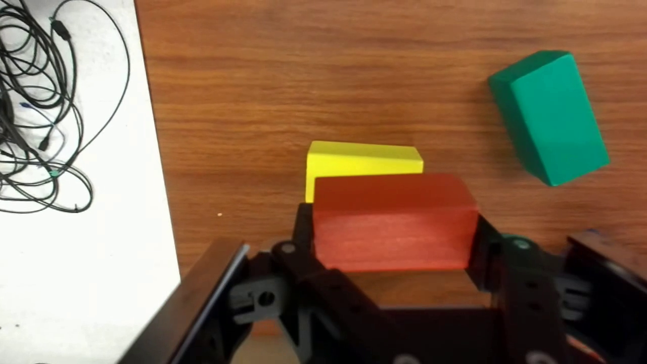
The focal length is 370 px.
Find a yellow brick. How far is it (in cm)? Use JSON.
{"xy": [361, 157], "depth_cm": 19.0}
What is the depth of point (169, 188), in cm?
23.9
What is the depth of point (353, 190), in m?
0.147
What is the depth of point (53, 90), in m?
0.978
